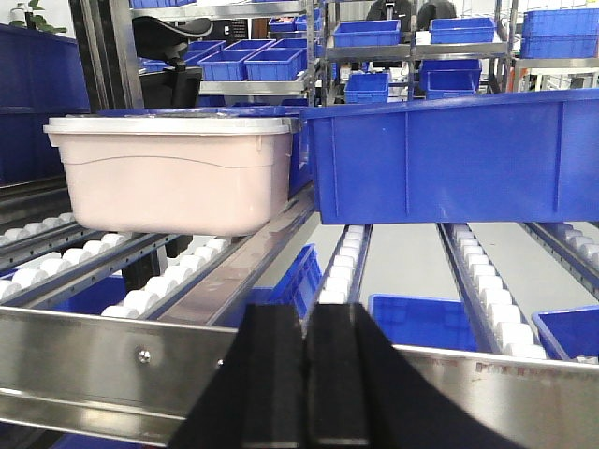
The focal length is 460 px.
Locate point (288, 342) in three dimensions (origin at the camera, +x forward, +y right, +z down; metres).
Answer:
(0.098, -0.002, 0.028)

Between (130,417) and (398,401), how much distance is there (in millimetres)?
307

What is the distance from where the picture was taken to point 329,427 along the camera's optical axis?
0.076m

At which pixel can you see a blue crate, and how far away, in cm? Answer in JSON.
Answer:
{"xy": [449, 154], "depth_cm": 61.5}

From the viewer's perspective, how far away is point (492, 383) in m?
0.278

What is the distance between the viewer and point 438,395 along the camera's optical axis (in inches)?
3.18

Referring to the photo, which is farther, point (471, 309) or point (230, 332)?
point (471, 309)

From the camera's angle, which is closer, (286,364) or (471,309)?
(286,364)

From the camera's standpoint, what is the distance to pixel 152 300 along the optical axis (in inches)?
16.32

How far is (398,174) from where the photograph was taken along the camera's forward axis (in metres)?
0.635

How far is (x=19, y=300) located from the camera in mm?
436

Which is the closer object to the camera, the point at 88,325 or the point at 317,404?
the point at 317,404

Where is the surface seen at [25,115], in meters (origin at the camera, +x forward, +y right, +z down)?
(1.000, -0.568, -0.199)

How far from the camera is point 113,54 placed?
3.258 feet

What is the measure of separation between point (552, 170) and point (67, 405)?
0.579m

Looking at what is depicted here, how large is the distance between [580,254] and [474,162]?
0.162 m

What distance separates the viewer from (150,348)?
323 mm

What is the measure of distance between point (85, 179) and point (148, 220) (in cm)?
9.7
